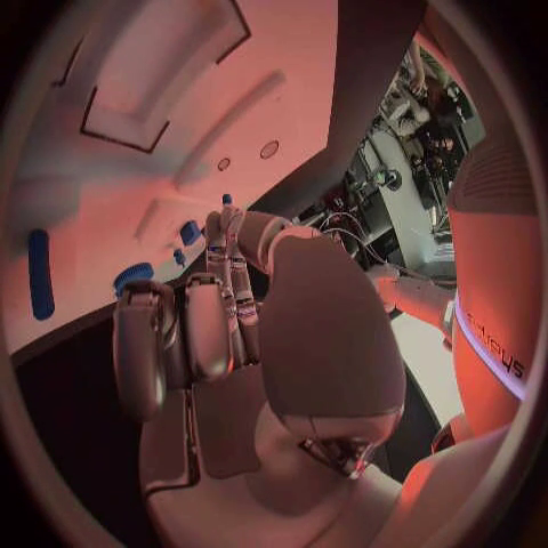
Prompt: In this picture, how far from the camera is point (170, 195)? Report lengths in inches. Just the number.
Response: 4.6

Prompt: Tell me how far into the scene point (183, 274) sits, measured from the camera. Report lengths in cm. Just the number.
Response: 35.8

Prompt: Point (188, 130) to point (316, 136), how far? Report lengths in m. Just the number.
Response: 0.165

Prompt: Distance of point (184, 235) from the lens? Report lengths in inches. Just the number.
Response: 6.7

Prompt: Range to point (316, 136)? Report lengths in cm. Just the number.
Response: 17.1

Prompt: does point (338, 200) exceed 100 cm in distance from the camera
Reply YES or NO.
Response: NO.

